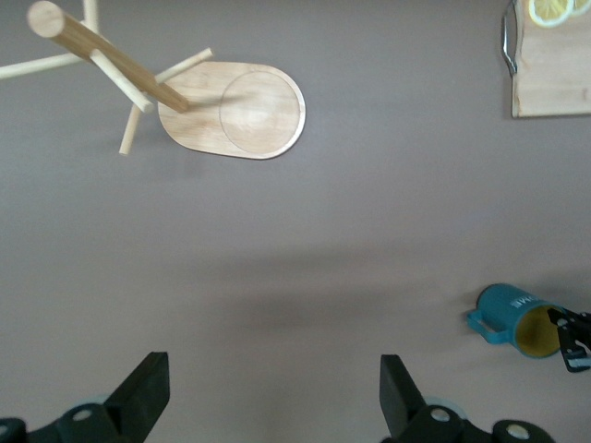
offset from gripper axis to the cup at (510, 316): 30.1 centimeters right; 9.1 centimeters down
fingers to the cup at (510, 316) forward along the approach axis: 31.8 centimeters
